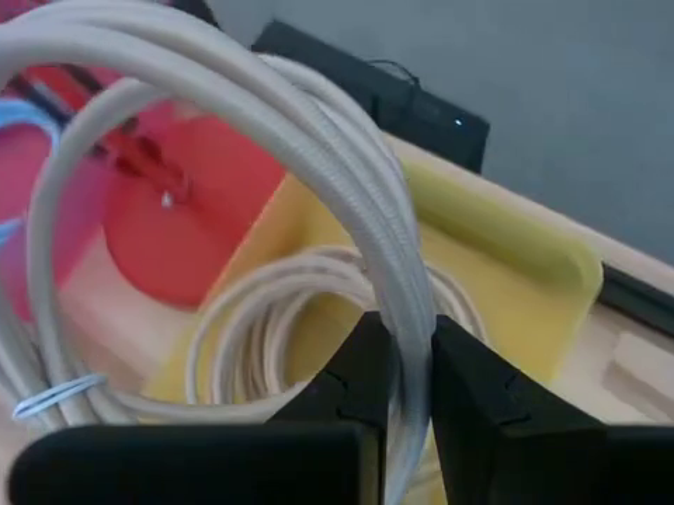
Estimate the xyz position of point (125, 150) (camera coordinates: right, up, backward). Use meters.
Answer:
(-0.117, 0.057, -0.261)

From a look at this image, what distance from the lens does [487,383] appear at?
6.8 cm

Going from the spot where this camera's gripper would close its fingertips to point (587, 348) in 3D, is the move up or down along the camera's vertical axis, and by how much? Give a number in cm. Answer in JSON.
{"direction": "down", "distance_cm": 4.2}

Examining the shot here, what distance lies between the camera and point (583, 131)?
1.201 metres

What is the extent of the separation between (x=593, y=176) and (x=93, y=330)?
1.215 metres

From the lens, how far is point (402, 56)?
1.370 meters

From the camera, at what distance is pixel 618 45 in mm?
1247

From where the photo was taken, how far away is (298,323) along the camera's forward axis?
0.317 meters

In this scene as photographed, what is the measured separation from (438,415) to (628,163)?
133.7 cm

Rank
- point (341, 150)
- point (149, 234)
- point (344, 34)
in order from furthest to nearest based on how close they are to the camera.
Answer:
point (344, 34) > point (149, 234) > point (341, 150)

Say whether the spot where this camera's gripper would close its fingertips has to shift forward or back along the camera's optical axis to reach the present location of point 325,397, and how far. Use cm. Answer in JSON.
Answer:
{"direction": "back", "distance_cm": 4.3}

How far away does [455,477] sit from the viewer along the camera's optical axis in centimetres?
7.4

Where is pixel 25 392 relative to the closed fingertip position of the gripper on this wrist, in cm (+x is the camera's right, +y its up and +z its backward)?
(-10.2, -1.9, -2.0)

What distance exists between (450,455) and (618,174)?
1.318 metres

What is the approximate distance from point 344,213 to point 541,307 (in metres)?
0.246

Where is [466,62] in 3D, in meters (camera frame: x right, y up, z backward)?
(0.385, 0.562, -1.323)

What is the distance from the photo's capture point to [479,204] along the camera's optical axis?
263mm

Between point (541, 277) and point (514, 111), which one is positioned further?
point (514, 111)

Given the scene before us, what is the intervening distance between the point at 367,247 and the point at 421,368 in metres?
0.028

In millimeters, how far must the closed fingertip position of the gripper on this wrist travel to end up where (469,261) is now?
212

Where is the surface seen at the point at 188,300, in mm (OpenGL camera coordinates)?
(-102, -34, -321)

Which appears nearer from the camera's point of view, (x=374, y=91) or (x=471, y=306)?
(x=471, y=306)

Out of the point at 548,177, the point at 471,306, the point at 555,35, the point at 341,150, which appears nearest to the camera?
the point at 341,150

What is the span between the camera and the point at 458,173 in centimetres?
26.9

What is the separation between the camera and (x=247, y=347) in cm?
27.7

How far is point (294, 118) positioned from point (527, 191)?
1.233 meters

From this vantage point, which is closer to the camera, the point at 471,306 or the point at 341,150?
the point at 341,150
